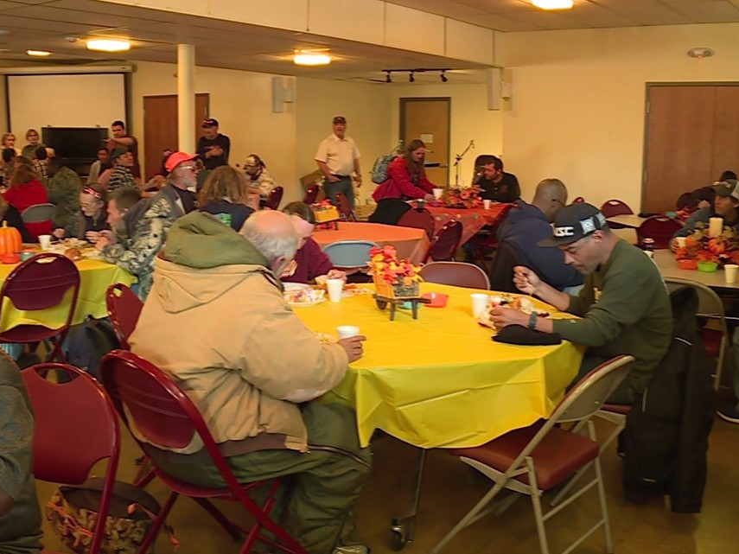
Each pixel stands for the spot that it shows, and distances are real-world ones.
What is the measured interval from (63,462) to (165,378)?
0.35m

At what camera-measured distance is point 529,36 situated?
10519 millimetres

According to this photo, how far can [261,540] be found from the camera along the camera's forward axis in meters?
3.01

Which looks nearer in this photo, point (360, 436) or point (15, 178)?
point (360, 436)

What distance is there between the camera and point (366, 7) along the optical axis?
328 inches

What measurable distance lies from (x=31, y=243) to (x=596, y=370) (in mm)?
4570

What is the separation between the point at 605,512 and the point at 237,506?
1562 mm

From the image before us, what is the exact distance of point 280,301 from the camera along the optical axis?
2.66 meters

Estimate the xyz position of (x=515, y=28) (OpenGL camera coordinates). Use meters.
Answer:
(1.76, 3.00, -10.19)

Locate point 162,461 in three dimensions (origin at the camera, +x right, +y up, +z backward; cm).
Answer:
(-68, -61, -280)

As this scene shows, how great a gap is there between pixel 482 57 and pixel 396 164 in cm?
191

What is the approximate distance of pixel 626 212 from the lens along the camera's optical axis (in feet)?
29.7

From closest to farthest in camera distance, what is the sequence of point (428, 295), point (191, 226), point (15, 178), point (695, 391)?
point (191, 226) → point (695, 391) → point (428, 295) → point (15, 178)

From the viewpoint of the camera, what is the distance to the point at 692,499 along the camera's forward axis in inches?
138

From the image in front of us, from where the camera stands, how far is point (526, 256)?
4854mm

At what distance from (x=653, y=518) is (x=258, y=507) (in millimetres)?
1796

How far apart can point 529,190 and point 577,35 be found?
6.49 ft

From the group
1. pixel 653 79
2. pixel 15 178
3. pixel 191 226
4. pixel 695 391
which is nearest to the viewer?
pixel 191 226

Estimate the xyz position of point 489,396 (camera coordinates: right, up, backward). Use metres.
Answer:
(0.43, -0.42, -3.01)

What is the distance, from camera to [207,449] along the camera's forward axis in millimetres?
2621

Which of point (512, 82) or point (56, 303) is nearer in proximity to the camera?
point (56, 303)

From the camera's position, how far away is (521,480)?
9.54 ft

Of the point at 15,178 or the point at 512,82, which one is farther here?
the point at 512,82
